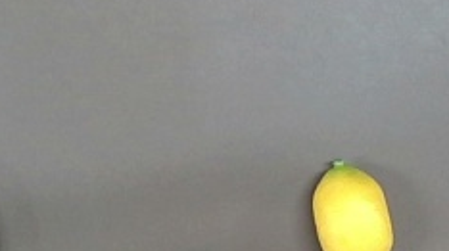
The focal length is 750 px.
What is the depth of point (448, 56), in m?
0.61
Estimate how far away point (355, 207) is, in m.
0.57
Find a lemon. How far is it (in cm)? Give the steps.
Position in the image: (350, 205)
Opposite edges: (315, 225), (388, 210)
Apparent size = √((388 - 315)² + (225 - 210)²) = 75 px
Real size ≈ 5.9 cm
Distance = focal length · real size / apparent size = 750 · 5.9 / 75 = 59.0 cm
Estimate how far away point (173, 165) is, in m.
0.63
